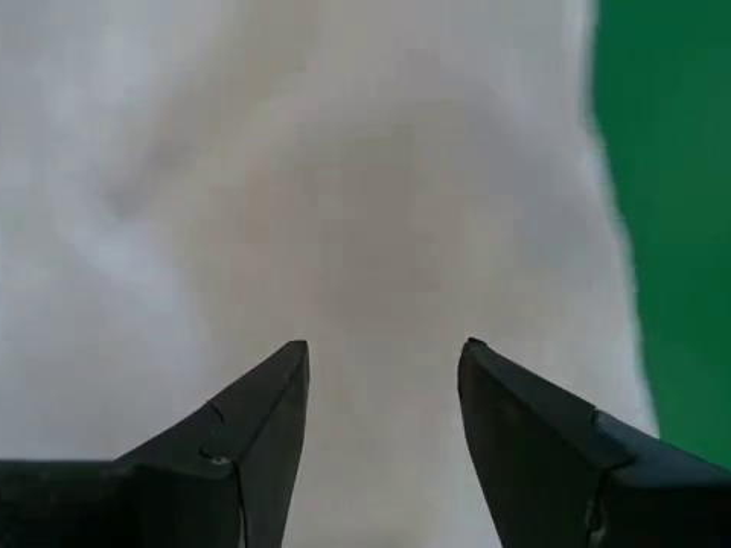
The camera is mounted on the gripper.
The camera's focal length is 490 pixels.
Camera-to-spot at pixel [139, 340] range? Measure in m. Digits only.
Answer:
0.141
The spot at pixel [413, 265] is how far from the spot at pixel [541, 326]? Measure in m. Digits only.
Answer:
0.049
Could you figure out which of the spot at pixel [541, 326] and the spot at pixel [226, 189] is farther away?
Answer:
spot at pixel [541, 326]
